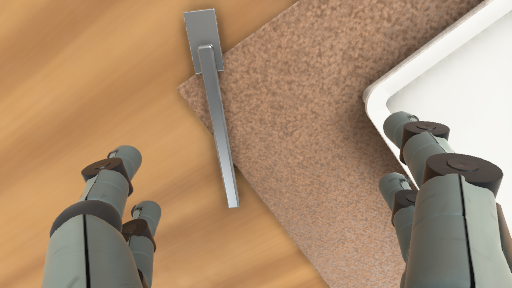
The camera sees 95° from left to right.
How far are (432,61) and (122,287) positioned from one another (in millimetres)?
239

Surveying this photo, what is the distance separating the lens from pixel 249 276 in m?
0.347

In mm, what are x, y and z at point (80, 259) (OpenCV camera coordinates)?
(-40, 26, 54)

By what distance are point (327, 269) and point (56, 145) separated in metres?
0.372

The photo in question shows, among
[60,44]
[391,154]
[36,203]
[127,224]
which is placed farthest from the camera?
[36,203]

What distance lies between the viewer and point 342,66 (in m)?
0.227

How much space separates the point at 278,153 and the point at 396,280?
0.273 m

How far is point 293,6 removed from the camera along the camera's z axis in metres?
0.207

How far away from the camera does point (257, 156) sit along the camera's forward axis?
0.863 feet

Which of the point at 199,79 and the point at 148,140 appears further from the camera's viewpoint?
the point at 148,140

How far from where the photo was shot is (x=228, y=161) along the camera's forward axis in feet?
0.840

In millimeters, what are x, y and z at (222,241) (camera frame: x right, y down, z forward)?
(-45, 131, 319)

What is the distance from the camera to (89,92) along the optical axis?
23.9 centimetres

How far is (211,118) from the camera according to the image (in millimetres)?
237

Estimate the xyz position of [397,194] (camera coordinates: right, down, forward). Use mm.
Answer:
(71, 25, 119)

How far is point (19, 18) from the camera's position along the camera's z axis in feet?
0.697

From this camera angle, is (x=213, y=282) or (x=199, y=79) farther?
(x=213, y=282)

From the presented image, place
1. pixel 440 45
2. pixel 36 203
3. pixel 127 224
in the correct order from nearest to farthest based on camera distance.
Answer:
pixel 127 224 → pixel 440 45 → pixel 36 203

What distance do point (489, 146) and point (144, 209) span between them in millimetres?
338

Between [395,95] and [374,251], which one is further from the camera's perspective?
[374,251]

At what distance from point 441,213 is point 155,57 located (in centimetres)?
24.2

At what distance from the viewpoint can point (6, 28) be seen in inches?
8.49

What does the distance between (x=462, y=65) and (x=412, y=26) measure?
0.062m
